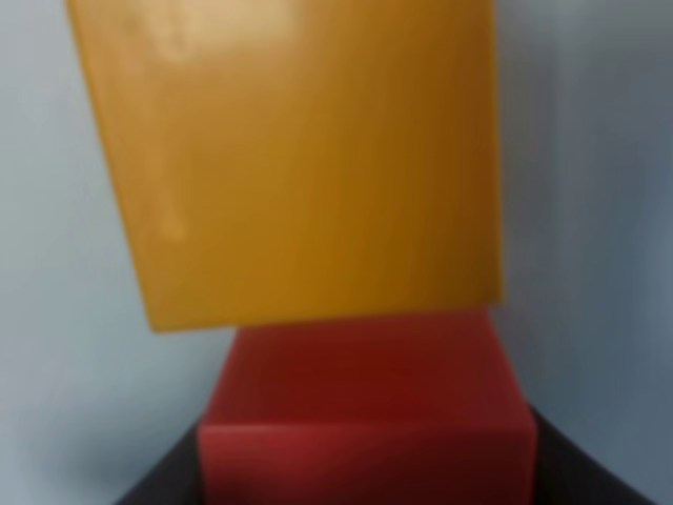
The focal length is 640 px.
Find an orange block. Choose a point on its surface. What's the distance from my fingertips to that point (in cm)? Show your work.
Where the fingertips would meet: pixel (351, 412), depth: about 12.0 cm
Orange block: pixel (302, 146), depth: about 8.5 cm
Ahead = object depth - fingertip depth = 8.5 - 12.0 = -3.5 cm
Right of the fingertips: about -0.7 cm
Down from the fingertips: about -4.4 cm
Total distance = sqrt(ahead^2 + right^2 + down^2) = sqrt((-3.5)^2 + (-0.7)^2 + (-4.4)^2) = 5.7 cm
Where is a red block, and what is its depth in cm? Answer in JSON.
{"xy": [391, 410], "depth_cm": 9.8}
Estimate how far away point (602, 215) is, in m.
0.128
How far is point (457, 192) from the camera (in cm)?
8.6
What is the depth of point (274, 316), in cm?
9.2
